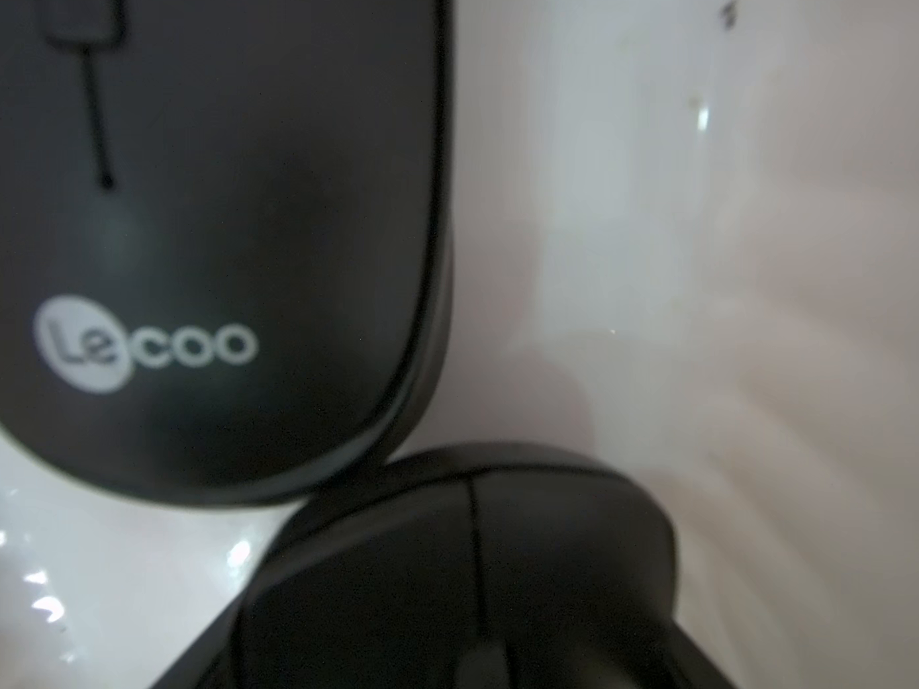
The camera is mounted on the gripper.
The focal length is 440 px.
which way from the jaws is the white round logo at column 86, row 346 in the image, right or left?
Left
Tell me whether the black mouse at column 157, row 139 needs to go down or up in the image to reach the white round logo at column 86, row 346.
Down
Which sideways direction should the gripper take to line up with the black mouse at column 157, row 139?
Left
